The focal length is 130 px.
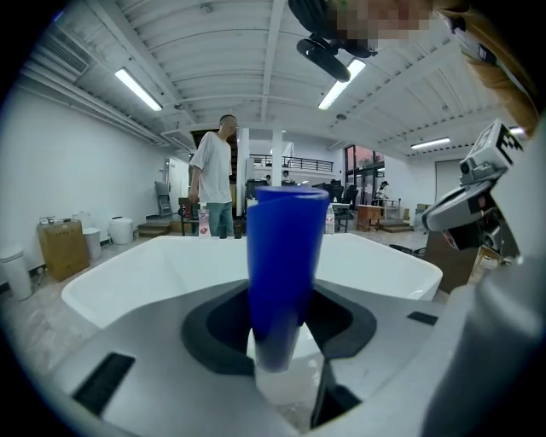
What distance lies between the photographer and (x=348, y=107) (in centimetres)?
201.3

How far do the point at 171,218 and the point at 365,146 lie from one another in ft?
20.205

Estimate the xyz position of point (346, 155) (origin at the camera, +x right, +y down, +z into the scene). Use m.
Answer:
(4.730, -4.056, 7.370)

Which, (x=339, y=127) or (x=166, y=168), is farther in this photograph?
(x=166, y=168)

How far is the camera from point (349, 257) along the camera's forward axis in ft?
2.726

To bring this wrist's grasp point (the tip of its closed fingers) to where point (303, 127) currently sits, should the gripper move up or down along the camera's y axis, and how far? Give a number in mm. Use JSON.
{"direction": "up", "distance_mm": 2310}

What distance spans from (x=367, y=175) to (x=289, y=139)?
16.254ft

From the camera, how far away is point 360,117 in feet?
6.993

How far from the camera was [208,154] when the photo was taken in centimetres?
116.2

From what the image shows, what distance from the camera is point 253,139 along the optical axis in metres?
6.977

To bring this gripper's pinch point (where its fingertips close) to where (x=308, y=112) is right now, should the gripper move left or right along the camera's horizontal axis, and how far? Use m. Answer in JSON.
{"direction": "right", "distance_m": 0.750}

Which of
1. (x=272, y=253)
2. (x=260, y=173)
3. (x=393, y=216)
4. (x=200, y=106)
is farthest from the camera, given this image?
(x=260, y=173)

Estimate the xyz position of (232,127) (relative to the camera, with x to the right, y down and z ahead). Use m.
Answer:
(-0.480, -1.017, 1.247)

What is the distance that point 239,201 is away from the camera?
309.2 centimetres

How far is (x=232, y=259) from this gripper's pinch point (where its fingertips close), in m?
0.736

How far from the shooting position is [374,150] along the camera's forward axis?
129.03 inches

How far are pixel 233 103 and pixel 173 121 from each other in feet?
5.481

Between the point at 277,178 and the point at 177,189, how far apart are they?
393.9 cm

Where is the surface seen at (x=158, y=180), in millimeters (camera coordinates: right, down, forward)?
(-3624, -1144, 3112)

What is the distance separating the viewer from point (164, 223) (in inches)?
104.09

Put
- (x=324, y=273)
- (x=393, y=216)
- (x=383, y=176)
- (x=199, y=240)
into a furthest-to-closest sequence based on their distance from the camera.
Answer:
(x=383, y=176) → (x=393, y=216) → (x=324, y=273) → (x=199, y=240)

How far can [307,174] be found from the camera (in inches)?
312.09

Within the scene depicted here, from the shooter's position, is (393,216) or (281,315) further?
(393,216)

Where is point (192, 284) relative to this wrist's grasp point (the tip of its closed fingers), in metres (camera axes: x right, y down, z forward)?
(-0.553, 0.393, 0.598)

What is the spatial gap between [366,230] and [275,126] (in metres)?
3.758

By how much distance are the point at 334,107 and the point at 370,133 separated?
1565mm

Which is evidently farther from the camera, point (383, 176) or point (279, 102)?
point (383, 176)
